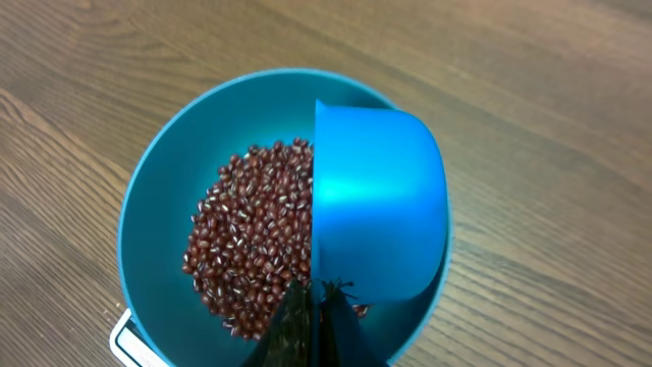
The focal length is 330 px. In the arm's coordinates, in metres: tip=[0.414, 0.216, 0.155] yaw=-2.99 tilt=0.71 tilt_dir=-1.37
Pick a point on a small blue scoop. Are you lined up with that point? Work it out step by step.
Small blue scoop: pixel (379, 185)
Where the gripper would land if lowered vertically: (333, 287)
Offset right in the picture ≈ 0.018 m
Offset up in the picture ≈ 0.036 m
Picture right, in the arm's axes = (cos(yaw), sin(yaw)) = (cos(-2.99), sin(-2.99)) = (-0.989, -0.151)
Picture up, in the arm's axes = (-sin(yaw), cos(yaw)) = (0.151, -0.989)
Move = offset right × picture right + offset up × picture up = 0.018 × (-0.989, -0.151) + 0.036 × (0.151, -0.989) = (-0.012, -0.038) m
Target = tip + move = (0.414, 0.216) + (-0.012, -0.038) = (0.402, 0.178) m
Length of the move = √((-0.012)² + (-0.038)²) = 0.040 m
Lined up (within 0.02 m)? 0.040 ≥ 0.02, so no
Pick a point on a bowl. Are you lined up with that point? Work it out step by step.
Bowl: pixel (257, 110)
Where the gripper would land if lowered vertically: (333, 287)
Offset right in the picture ≈ -0.046 m
Offset up in the picture ≈ 0.107 m
Picture right, in the arm's axes = (cos(yaw), sin(yaw)) = (cos(-2.99), sin(-2.99)) = (-0.989, -0.151)
Picture up, in the arm's axes = (-sin(yaw), cos(yaw)) = (0.151, -0.989)
Move = offset right × picture right + offset up × picture up = -0.046 × (-0.989, -0.151) + 0.107 × (0.151, -0.989) = (0.062, -0.099) m
Target = tip + move = (0.414, 0.216) + (0.062, -0.099) = (0.476, 0.117) m
Length of the move = √(0.062² + (-0.099)²) = 0.117 m
Lined up (within 0.02 m)? 0.117 ≥ 0.02, so no
